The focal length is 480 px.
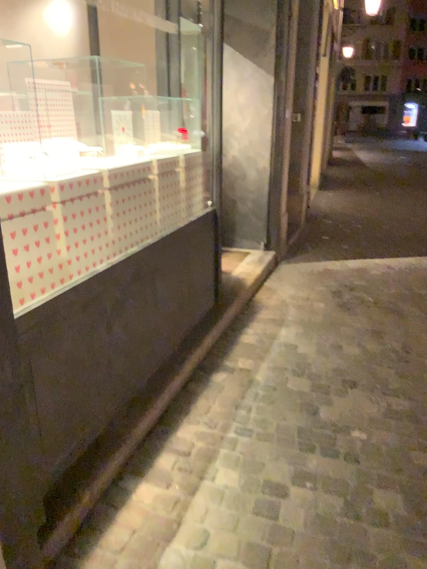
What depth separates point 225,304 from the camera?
3.54 meters

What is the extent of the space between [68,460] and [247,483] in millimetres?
705

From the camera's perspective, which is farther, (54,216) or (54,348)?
(54,216)

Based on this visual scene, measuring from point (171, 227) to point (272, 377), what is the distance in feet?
3.67

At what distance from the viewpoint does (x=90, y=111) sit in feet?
8.88

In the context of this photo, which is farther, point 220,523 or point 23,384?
point 220,523

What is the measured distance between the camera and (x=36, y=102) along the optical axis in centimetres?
239

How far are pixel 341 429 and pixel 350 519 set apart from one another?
0.54 meters

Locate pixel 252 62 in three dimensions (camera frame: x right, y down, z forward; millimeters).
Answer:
(343, -1978, 4206)

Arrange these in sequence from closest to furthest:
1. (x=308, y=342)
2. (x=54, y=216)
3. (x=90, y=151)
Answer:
(x=54, y=216) → (x=90, y=151) → (x=308, y=342)

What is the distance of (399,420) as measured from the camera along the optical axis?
2.35 m

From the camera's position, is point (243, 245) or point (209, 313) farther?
point (243, 245)

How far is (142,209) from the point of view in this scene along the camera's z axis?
8.77 ft

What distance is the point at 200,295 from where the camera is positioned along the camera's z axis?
10.4 feet

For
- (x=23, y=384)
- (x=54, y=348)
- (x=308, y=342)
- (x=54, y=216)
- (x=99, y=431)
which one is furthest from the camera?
(x=308, y=342)

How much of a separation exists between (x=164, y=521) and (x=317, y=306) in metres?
2.37

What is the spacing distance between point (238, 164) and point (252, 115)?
0.47 metres

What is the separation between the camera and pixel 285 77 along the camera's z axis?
4418mm

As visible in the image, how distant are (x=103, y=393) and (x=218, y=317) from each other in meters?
1.40

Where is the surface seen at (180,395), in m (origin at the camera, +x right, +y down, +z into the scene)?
(-0.17, 0.57, 2.46)

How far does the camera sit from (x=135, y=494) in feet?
5.96

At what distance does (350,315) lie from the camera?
3.60 m

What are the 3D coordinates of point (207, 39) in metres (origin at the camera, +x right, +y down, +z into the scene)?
(-0.04, -1.49, 2.88)
